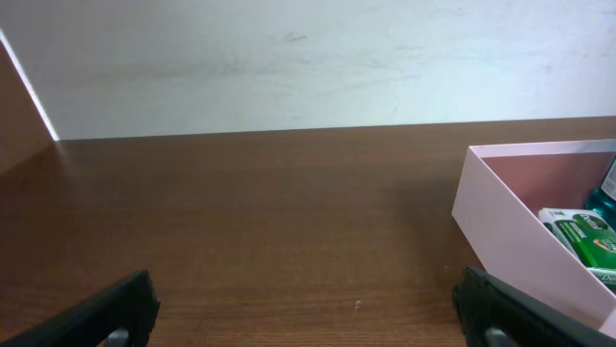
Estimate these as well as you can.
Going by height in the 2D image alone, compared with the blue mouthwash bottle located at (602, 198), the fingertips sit lower.
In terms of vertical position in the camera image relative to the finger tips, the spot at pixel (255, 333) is further down.
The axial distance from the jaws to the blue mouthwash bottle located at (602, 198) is 22.2cm.
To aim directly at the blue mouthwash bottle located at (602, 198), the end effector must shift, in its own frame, down.
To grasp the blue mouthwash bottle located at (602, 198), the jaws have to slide right.
